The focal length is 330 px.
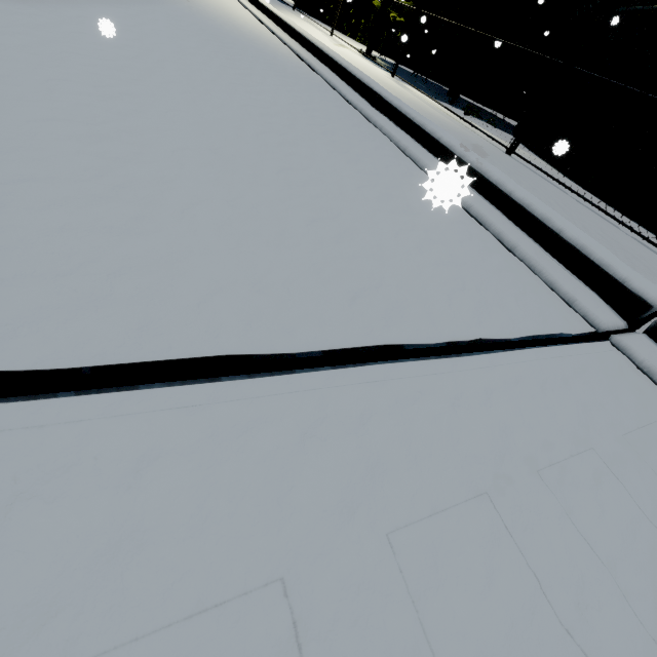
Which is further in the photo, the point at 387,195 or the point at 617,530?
the point at 387,195

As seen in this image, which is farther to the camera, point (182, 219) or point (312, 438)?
point (182, 219)

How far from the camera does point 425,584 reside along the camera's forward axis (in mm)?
819

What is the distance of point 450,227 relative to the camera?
8.91ft

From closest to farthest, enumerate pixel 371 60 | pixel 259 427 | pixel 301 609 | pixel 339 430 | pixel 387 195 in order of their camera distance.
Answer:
pixel 301 609 < pixel 259 427 < pixel 339 430 < pixel 387 195 < pixel 371 60

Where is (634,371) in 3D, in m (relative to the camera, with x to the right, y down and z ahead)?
(1.94, 0.27, 2.08)

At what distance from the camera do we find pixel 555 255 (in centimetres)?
286

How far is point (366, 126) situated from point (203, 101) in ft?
7.44

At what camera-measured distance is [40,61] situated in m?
2.15

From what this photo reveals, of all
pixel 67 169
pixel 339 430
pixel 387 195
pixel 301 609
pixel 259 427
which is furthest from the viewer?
pixel 387 195

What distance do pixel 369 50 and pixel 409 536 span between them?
1480cm

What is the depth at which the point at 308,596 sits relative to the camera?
72 cm

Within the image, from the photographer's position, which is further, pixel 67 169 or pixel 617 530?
pixel 67 169

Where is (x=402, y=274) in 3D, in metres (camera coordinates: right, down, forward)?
(0.42, -0.31, 1.87)

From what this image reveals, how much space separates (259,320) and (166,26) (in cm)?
513

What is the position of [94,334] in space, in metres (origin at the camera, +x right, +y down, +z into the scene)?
(-0.68, 0.02, 0.96)

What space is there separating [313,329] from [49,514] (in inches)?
35.4

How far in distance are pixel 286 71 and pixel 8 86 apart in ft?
13.9

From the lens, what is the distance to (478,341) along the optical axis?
204 centimetres

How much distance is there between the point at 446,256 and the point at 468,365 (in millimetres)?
1035

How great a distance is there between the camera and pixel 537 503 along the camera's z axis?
111cm

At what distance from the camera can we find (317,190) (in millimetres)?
2258

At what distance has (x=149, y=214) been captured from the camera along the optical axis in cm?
146
